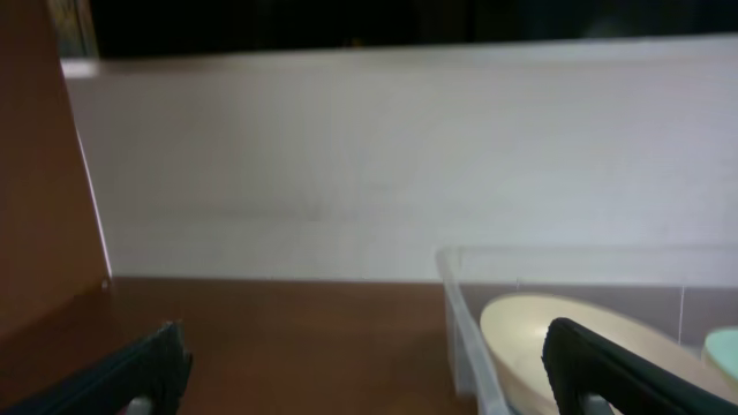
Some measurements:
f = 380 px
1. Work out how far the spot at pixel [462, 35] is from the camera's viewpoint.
0.615 m, roughly.
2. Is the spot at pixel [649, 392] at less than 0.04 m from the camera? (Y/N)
N
